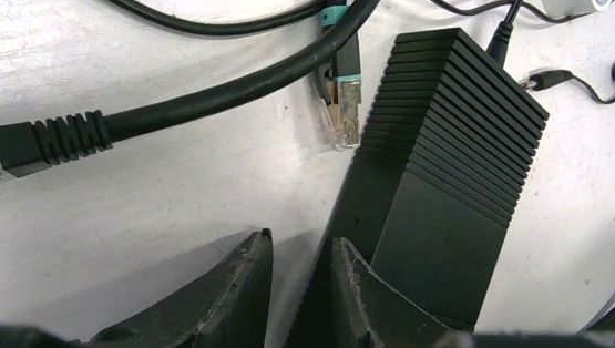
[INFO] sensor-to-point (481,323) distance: 23cm
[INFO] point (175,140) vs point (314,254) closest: point (175,140)
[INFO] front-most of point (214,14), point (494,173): point (214,14)
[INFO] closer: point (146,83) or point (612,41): point (146,83)
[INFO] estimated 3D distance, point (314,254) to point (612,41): 23cm
